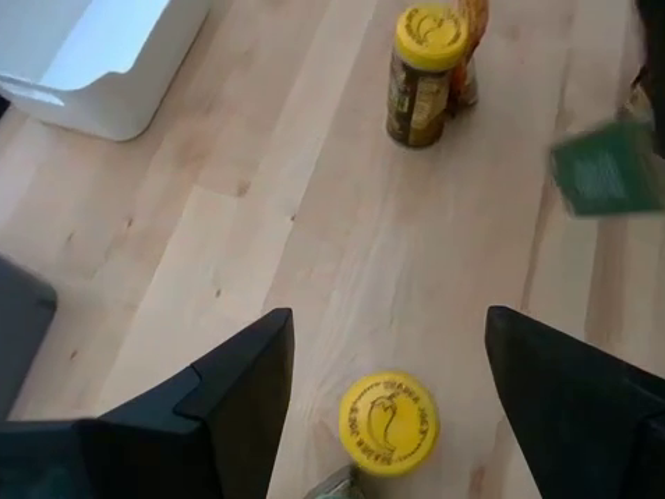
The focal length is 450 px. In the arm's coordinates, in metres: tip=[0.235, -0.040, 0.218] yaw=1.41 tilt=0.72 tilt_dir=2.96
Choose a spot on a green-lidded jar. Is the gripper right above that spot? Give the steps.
Green-lidded jar: pixel (655, 190)
Going straight down, the gripper lands at: (360, 380)
Offset right in the picture ≈ 0.101 m
Offset up in the picture ≈ 0.056 m
Picture right, in the arm's axes = (cos(yaw), sin(yaw)) = (cos(1.41), sin(1.41)) = (0.160, 0.987)
Picture up, in the arm's axes = (-sin(yaw), cos(yaw)) = (-0.987, 0.160)
Move = offset right × picture right + offset up × picture up = 0.101 × (0.160, 0.987) + 0.056 × (-0.987, 0.160) = (-0.039, 0.109) m
Target = tip + move = (0.235, -0.040) + (-0.039, 0.109) = (0.196, 0.069) m
Length of the move = √((-0.039)² + 0.109²) = 0.116 m
Lined up (within 0.02 m)? 0.116 ≥ 0.02, so no
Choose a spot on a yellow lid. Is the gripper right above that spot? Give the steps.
Yellow lid: pixel (389, 410)
Going straight down, the gripper lands at: (360, 380)
Offset right in the picture ≈ 0.013 m
Offset up in the picture ≈ -0.014 m
Picture right, in the arm's axes = (cos(yaw), sin(yaw)) = (cos(1.41), sin(1.41)) = (0.160, 0.987)
Picture up, in the arm's axes = (-sin(yaw), cos(yaw)) = (-0.987, 0.160)
Move = offset right × picture right + offset up × picture up = 0.013 × (0.160, 0.987) + (-0.014) × (-0.987, 0.160) = (0.016, 0.011) m
Target = tip + move = (0.235, -0.040) + (0.016, 0.011) = (0.251, -0.029) m
Length of the move = √(0.016² + 0.011²) = 0.019 m
Lined up (within 0.02 m)? 0.019 < 0.02, so yes
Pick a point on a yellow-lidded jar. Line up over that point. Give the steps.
Yellow-lidded jar: pixel (432, 29)
Going straight down, the gripper lands at: (360, 380)
Offset right in the picture ≈ 0.050 m
Offset up in the picture ≈ 0.221 m
Picture right, in the arm's axes = (cos(yaw), sin(yaw)) = (cos(1.41), sin(1.41)) = (0.160, 0.987)
Picture up, in the arm's axes = (-sin(yaw), cos(yaw)) = (-0.987, 0.160)
Move = offset right × picture right + offset up × picture up = 0.050 × (0.160, 0.987) + 0.221 × (-0.987, 0.160) = (-0.210, 0.085) m
Target = tip + move = (0.235, -0.040) + (-0.210, 0.085) = (0.025, 0.045) m
Length of the move = √((-0.210)² + 0.085²) = 0.227 m
Already lined up (within 0.02 m)? 0.227 ≥ 0.02, so no
